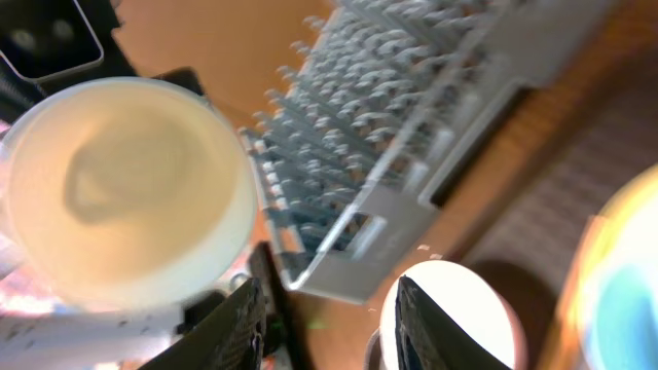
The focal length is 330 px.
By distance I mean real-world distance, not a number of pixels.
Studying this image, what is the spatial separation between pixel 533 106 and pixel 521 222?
113 millimetres

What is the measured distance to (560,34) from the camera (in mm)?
288

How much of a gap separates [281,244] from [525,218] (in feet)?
0.946

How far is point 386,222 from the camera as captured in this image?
1.158ft

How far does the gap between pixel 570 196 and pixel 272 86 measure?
2.237 ft

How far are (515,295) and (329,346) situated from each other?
0.259 meters

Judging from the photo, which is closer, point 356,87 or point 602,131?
point 602,131

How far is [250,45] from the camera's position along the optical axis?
767 millimetres

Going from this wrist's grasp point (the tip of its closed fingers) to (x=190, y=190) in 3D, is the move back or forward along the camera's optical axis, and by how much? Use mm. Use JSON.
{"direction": "forward", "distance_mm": 29}

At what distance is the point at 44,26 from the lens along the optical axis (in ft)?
0.551

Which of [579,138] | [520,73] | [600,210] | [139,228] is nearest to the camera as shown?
[139,228]

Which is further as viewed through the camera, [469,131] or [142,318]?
[142,318]

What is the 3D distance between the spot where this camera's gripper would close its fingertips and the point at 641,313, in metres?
0.224

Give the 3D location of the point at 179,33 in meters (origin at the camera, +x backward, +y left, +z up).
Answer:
(-0.729, 0.322, 0.331)

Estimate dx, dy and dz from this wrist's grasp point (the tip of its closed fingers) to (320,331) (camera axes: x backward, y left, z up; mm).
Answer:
(-374, 7, -174)

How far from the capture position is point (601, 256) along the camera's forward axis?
23.6 centimetres

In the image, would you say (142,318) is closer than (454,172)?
No

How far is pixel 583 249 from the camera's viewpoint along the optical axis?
9.78 inches

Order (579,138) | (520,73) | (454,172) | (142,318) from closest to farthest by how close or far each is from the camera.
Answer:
(579,138), (520,73), (454,172), (142,318)

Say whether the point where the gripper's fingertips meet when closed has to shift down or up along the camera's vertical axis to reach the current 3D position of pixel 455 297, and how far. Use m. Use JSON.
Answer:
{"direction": "down", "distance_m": 0.055}

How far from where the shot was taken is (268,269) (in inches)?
24.17

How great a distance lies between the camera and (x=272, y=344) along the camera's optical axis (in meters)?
0.494

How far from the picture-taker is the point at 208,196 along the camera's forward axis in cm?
12.4

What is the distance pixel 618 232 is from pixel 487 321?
0.346 ft

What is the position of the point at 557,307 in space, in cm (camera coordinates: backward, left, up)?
(-25.0, -17.6, -9.4)

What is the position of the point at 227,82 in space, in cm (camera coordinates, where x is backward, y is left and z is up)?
(-79.3, 23.3, 24.0)

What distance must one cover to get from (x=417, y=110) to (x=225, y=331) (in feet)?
0.884
